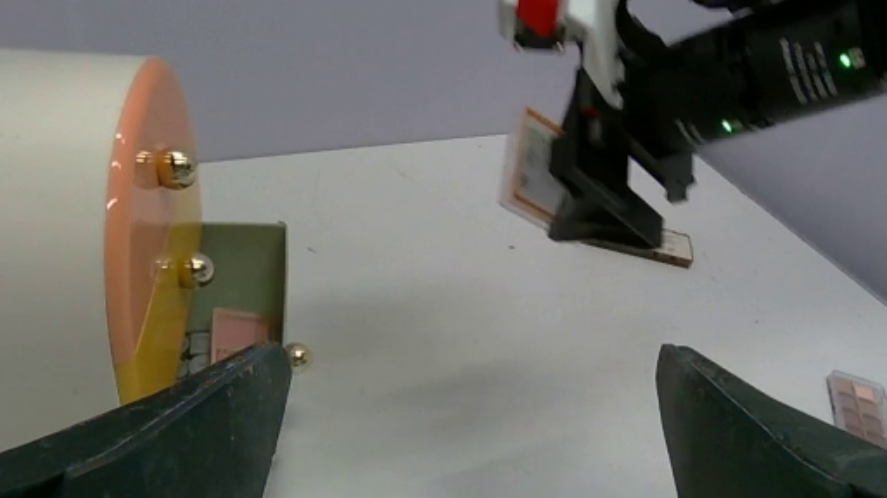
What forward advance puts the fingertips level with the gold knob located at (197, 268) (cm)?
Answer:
17.7 centimetres
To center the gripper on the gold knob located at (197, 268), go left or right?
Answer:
left
